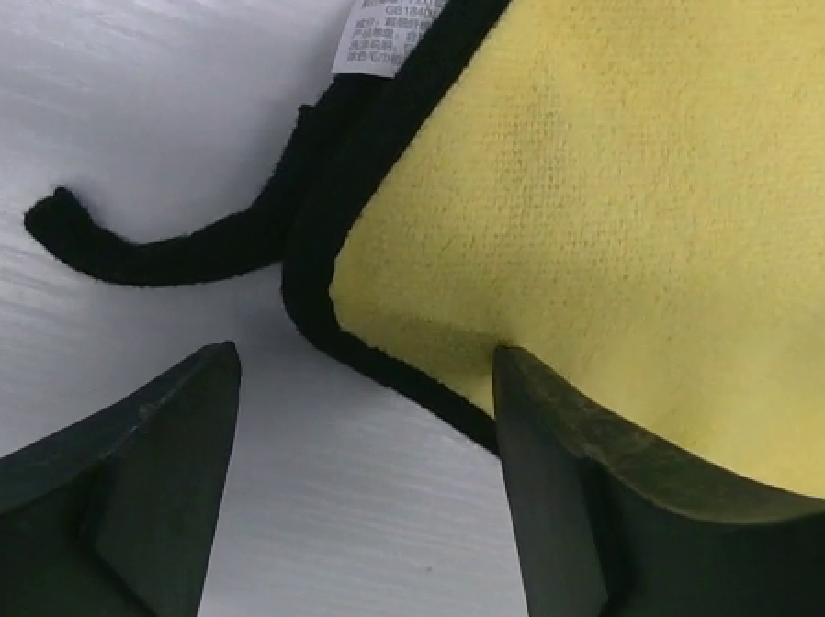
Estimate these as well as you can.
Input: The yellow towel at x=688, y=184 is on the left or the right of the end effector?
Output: Right!
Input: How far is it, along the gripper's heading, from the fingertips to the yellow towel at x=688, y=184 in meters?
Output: Around 0.025 metres forward.
